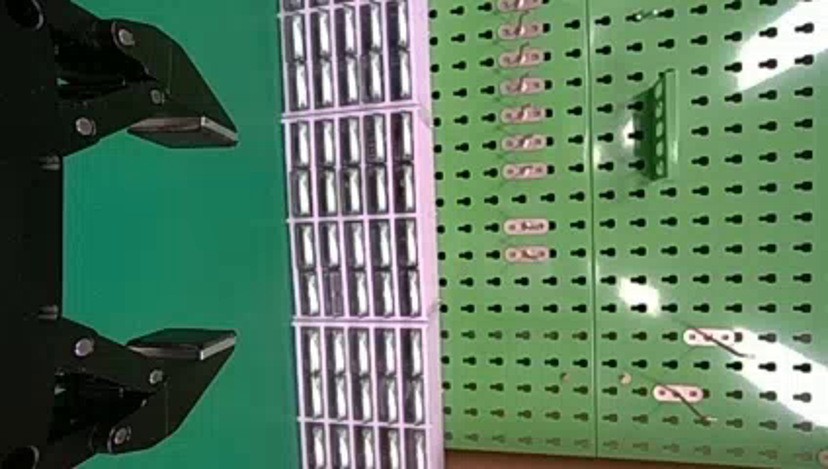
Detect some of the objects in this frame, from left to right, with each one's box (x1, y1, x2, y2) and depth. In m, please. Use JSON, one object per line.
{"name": "pink plastic grid tray", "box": [279, 0, 443, 469], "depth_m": 0.658}
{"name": "green perforated pegboard", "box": [432, 0, 828, 467], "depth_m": 0.728}
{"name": "green metal bracket", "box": [633, 70, 680, 182], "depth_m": 0.674}

